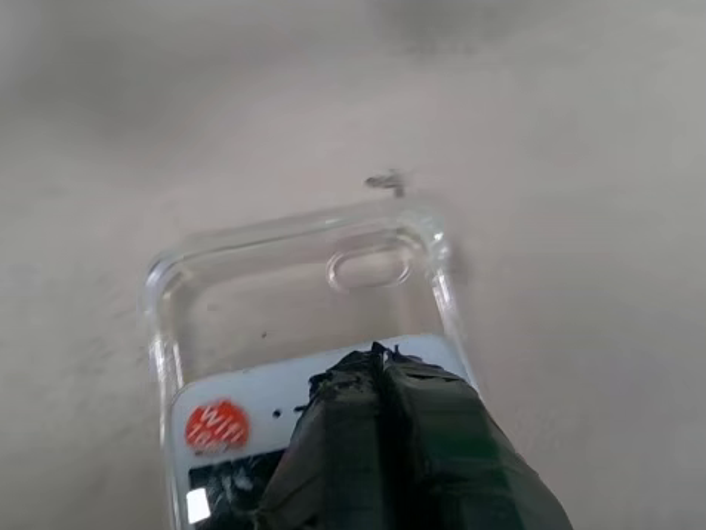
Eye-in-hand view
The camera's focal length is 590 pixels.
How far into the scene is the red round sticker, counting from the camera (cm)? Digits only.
9.6

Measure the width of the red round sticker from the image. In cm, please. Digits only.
1.0

